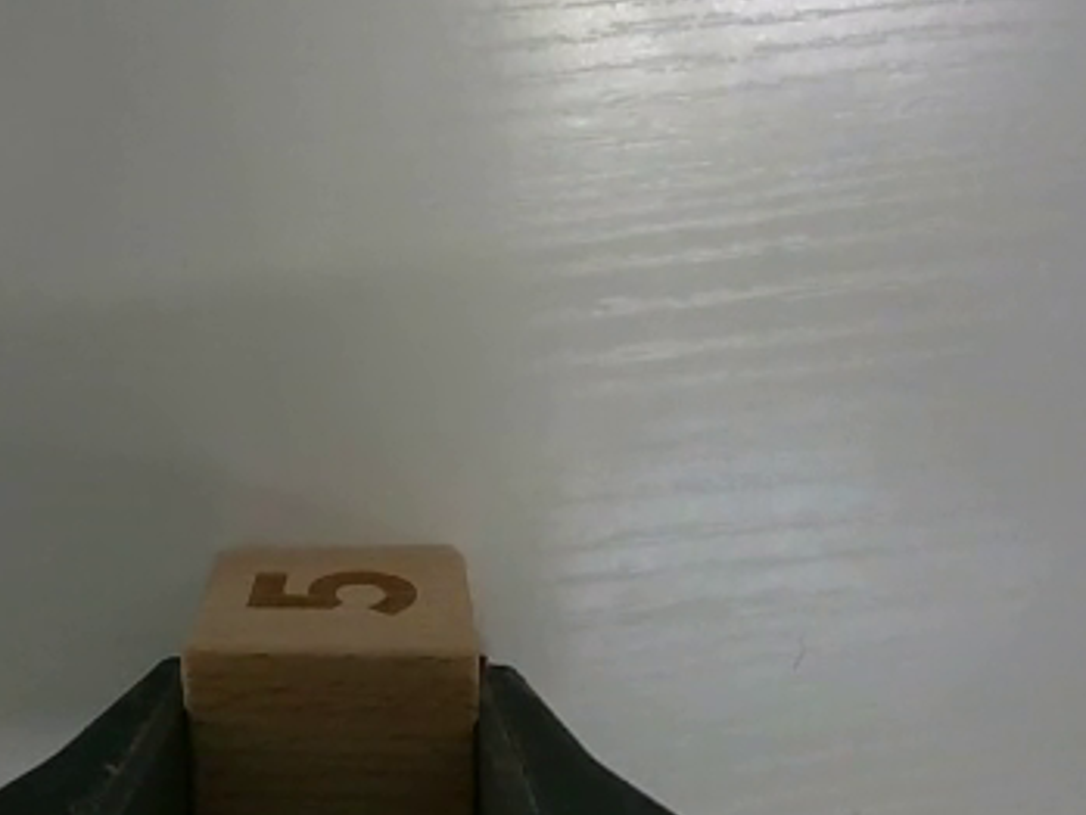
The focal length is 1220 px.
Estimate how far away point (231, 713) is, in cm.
12.2
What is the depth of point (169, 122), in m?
0.13
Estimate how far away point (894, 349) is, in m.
0.14
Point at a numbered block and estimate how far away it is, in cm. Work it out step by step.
Location: (334, 657)
Edge pixels: (191, 723), (474, 723)
Size in pixels = 474 − 191 = 283 px
Physical size ≈ 2.8 cm
Distance from the camera = focal length × physical size ÷ size in pixels = 1220 × 2.8 ÷ 283 = 12.1 cm
